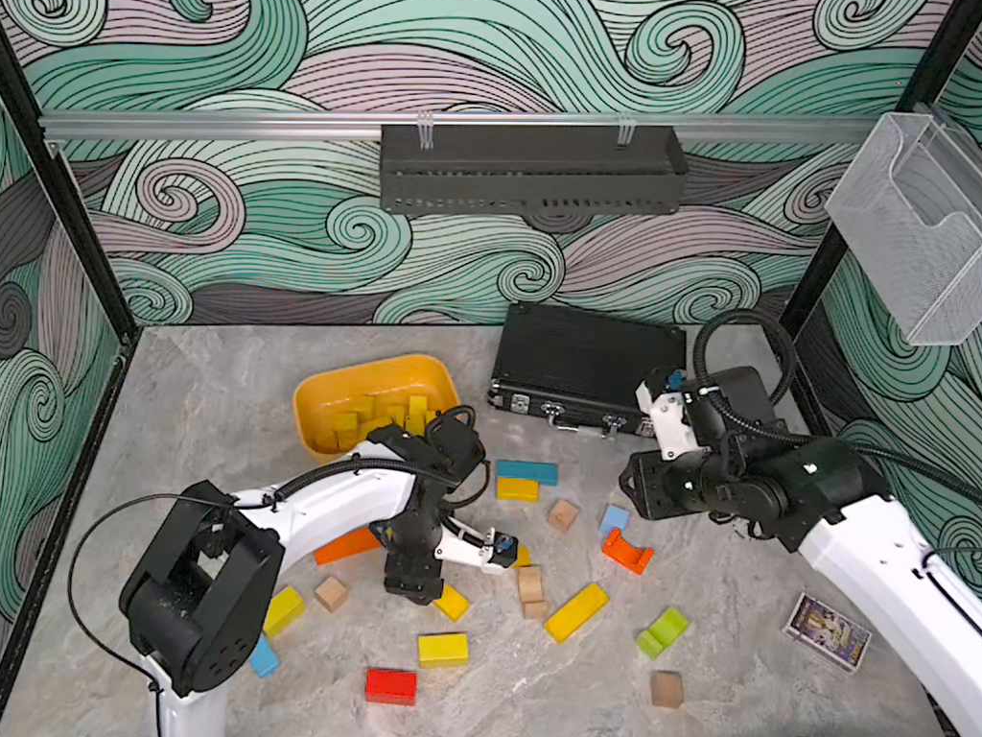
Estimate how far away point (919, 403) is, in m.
0.960
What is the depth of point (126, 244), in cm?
115.5
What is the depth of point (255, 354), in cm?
119.3
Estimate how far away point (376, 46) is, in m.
0.908
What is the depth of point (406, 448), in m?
0.670
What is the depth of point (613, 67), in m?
0.926
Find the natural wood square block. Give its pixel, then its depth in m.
(563, 514), 0.973 m
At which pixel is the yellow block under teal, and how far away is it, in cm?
(508, 490), 101.7 cm
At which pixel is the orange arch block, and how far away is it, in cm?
(616, 546), 95.3 cm
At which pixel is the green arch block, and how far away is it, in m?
(670, 628), 0.868 m
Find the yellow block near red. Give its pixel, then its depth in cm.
(447, 651), 84.6 cm
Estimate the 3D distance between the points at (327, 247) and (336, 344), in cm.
16.9
